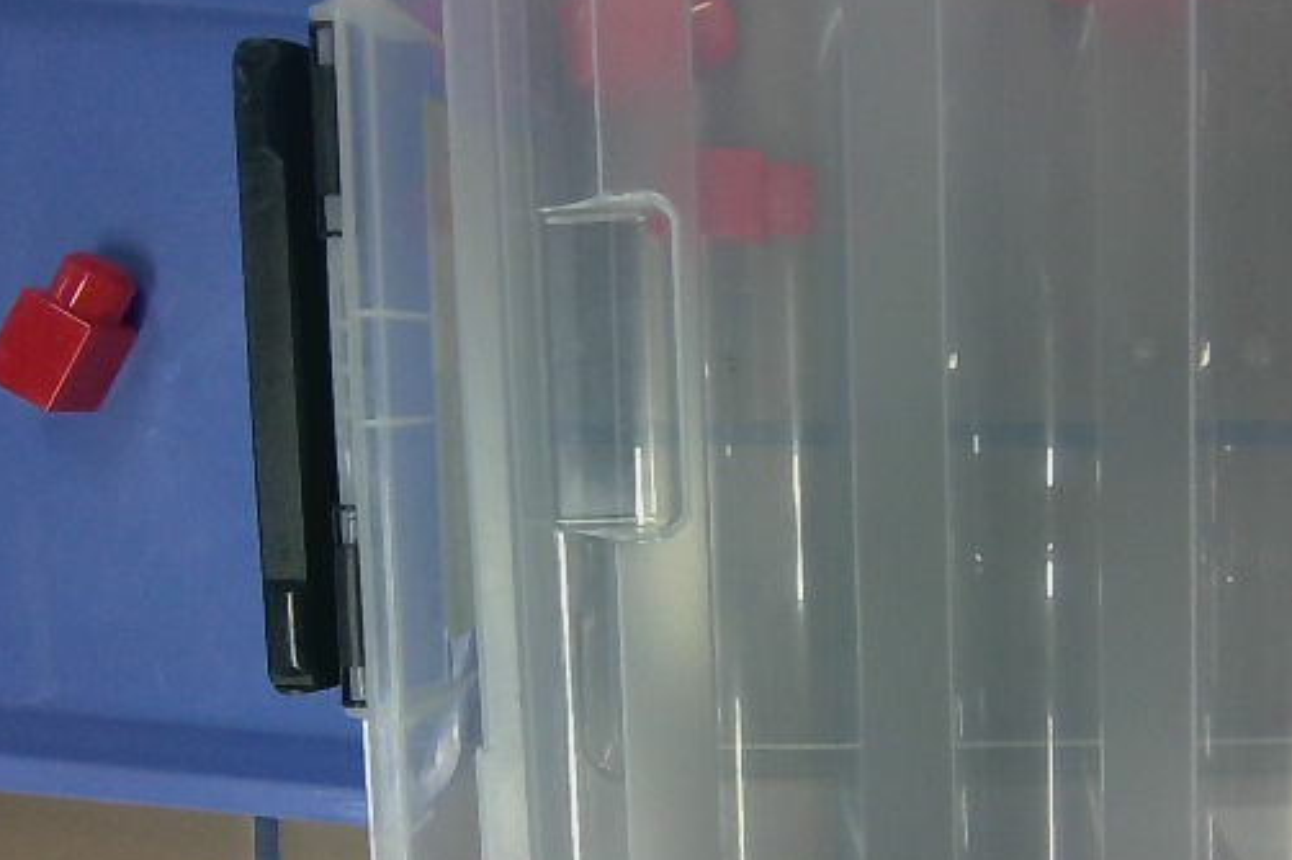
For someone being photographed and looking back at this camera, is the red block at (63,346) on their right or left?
right
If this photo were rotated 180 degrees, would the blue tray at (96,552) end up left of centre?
no
